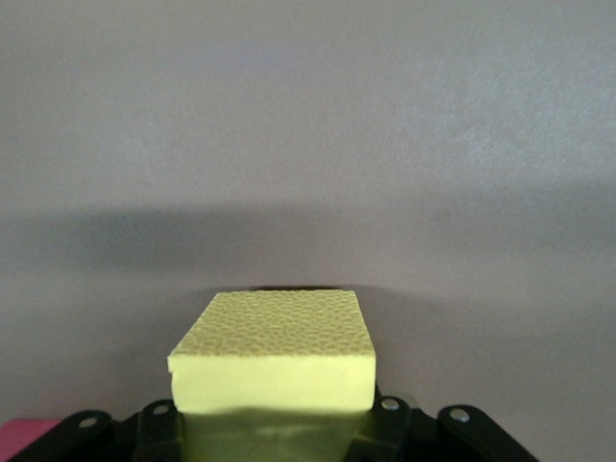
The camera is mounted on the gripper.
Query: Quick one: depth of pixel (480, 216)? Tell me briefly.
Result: The z-distance from the camera to pixel (480, 216) is 16.4 cm.
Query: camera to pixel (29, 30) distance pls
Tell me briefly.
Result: Relative to the camera, pixel (29, 30) sits at a depth of 17.0 cm.
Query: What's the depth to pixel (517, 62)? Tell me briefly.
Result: From where the picture was taken, pixel (517, 62) is about 15.4 cm away.
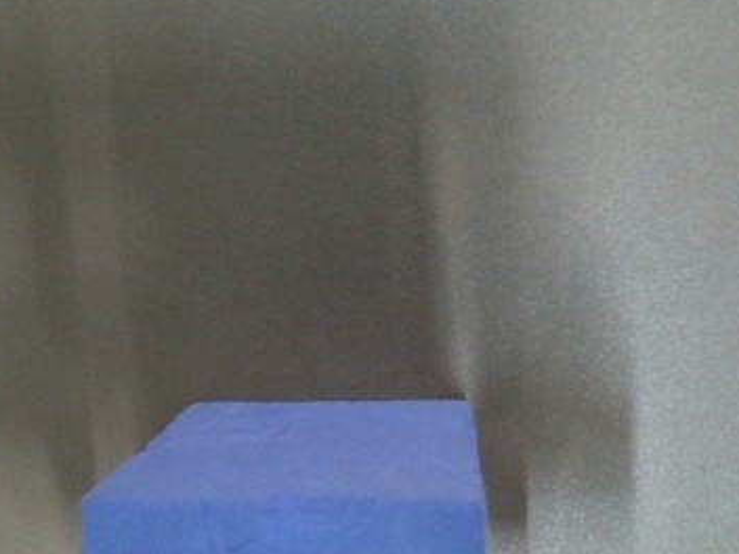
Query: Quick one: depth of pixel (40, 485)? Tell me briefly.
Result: The z-distance from the camera to pixel (40, 485) is 17.6 cm.
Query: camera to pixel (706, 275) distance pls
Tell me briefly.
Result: Relative to the camera, pixel (706, 275) sits at a depth of 16.4 cm.
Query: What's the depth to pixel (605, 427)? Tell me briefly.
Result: From where the picture was taken, pixel (605, 427) is about 16.8 cm away.
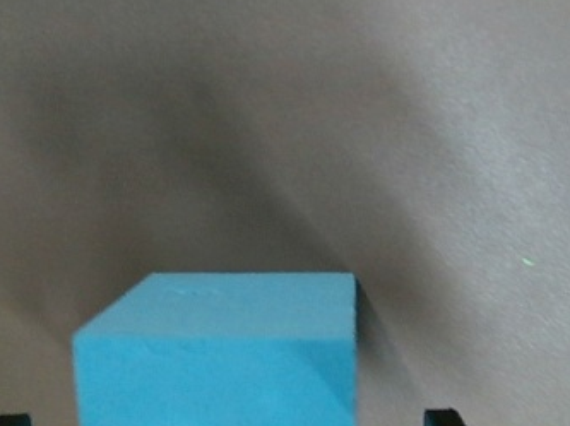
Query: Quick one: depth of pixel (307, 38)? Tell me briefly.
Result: The z-distance from the camera to pixel (307, 38) is 18.3 cm.
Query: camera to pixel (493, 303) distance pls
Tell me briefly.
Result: Relative to the camera, pixel (493, 303) sits at a depth of 18.9 cm.
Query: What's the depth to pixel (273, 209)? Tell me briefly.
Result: From where the picture was taken, pixel (273, 209) is about 19.1 cm away.
